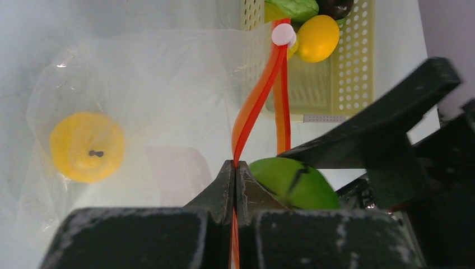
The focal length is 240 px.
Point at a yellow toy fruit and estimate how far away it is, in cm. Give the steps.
Location: (87, 147)
Opposite edges: (87, 112), (87, 182)
Apparent size = 182 − 112 = 70 px
Real size ≈ 8.5 cm
Distance from the camera = focal length × real size / apparent size = 240 × 8.5 / 70 = 29.1 cm
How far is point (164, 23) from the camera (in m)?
0.33
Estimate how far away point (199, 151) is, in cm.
35.2
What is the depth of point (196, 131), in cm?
35.0
